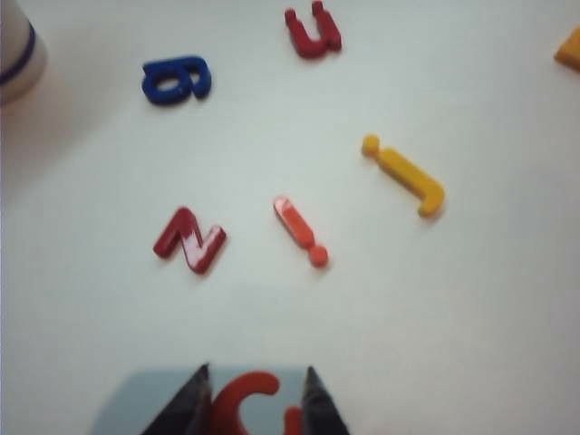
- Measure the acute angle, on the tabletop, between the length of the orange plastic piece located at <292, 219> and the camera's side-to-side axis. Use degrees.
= 57
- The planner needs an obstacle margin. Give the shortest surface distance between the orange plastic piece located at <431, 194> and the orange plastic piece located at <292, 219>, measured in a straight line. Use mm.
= 37
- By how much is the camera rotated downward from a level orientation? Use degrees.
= 67
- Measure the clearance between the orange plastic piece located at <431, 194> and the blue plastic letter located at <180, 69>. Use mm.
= 77
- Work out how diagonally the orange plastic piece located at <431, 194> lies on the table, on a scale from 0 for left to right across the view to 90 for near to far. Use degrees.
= 55
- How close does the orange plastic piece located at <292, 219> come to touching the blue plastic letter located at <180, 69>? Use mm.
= 66
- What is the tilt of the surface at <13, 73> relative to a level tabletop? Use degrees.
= 83
